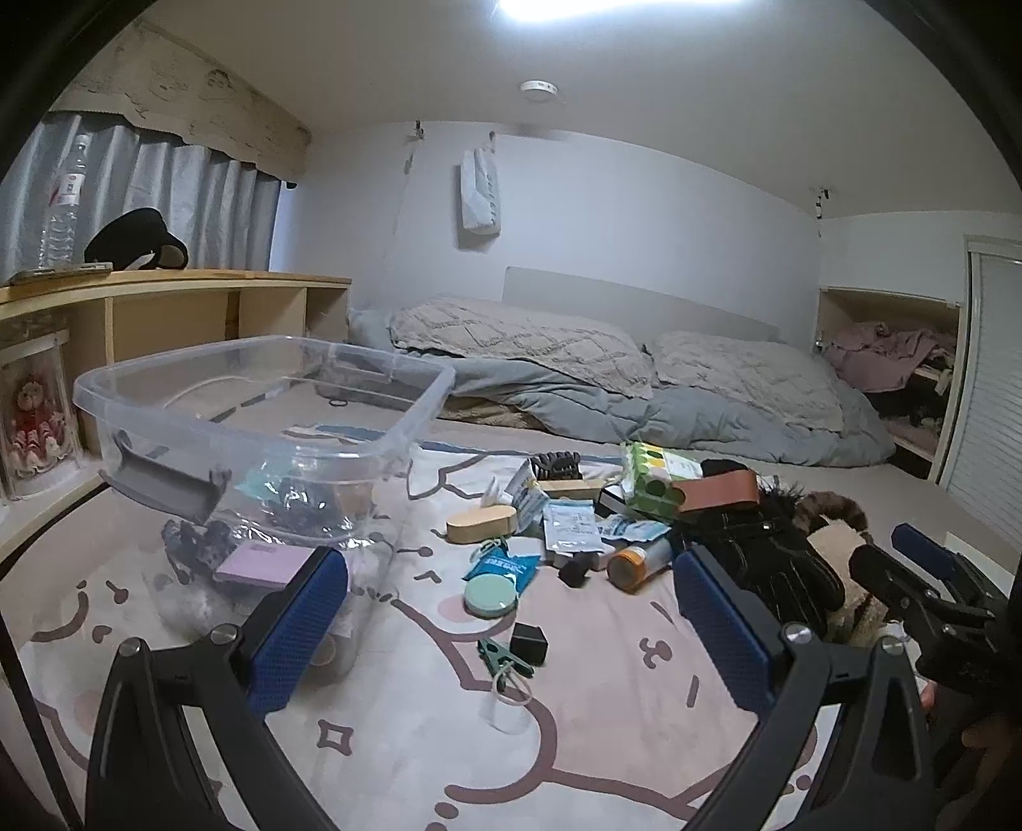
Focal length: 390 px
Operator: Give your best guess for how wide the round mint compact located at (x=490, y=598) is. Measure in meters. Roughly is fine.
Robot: 0.05
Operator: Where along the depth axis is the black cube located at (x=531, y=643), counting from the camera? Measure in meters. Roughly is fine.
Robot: 0.28
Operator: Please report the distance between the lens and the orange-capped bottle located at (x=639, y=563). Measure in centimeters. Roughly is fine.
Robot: 38
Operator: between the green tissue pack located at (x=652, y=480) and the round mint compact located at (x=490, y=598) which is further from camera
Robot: green tissue pack
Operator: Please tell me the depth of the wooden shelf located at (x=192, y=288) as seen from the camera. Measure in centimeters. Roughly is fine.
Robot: 50
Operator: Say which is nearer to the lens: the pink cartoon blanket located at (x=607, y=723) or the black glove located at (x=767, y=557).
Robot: pink cartoon blanket
